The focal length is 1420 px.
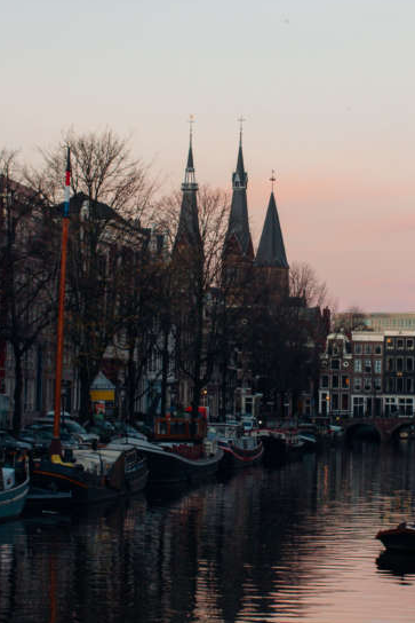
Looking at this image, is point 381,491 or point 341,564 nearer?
point 341,564

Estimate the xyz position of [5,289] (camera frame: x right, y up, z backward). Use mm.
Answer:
(-10164, 1123, -71681)

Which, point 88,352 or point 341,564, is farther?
point 88,352

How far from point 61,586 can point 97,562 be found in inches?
222

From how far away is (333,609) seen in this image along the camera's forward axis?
31.9m

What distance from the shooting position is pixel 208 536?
49.6m

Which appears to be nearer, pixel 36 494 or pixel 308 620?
pixel 308 620

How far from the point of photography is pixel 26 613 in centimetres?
3042

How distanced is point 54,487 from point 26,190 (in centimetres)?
2663

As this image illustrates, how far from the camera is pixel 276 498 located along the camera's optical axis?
7089 centimetres

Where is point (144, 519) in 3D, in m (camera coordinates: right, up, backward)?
(-2.51, -8.30, -56.84)

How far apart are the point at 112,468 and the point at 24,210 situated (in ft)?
59.7

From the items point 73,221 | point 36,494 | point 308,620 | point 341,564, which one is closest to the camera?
point 308,620

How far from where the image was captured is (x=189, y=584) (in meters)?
36.0

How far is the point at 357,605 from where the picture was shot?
32923mm

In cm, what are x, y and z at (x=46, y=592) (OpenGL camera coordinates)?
(-383, -667, -3392)

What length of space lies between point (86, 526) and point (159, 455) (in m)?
23.6

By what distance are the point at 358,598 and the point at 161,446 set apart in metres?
44.3

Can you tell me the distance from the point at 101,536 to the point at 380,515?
1588 centimetres

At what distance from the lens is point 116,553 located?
4346cm

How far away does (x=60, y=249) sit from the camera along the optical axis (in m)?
76.6

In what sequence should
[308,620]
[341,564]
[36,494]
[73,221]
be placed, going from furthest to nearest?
[73,221], [36,494], [341,564], [308,620]

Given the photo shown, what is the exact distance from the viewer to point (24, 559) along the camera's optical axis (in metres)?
41.1
